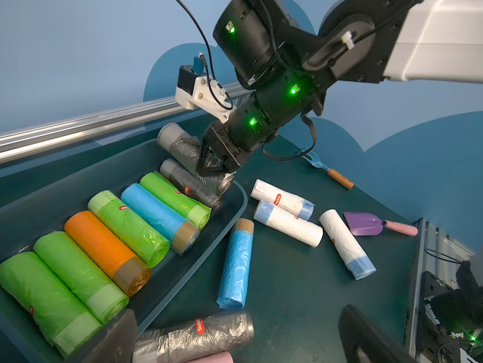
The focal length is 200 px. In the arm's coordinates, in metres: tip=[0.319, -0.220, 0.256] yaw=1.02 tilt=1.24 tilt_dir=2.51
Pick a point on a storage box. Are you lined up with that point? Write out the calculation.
Storage box: at (241, 201)
Spot straight below the gripper: below the image
Gap right in the image ≈ 0.053 m
Gap up in the image ≈ 0.229 m
Image right, in the arm's axes = (cos(yaw), sin(yaw)) = (cos(1.02), sin(1.02)) = (0.523, 0.852)
Image up, in the arm's axes = (-sin(yaw), cos(yaw)) = (-0.852, 0.523)
Move = gap right * image right + gap up * image up = 0.053 * (0.523, 0.852) + 0.229 * (-0.852, 0.523) = (-0.167, 0.165) m
New position = tip + move = (0.319, -0.220) + (-0.167, 0.165) = (0.152, -0.055) m
Distance to move = sqrt((-0.167)^2 + 0.165^2) = 0.235 m
Lined up (within 0.02 m)? 0.235 >= 0.02, so no
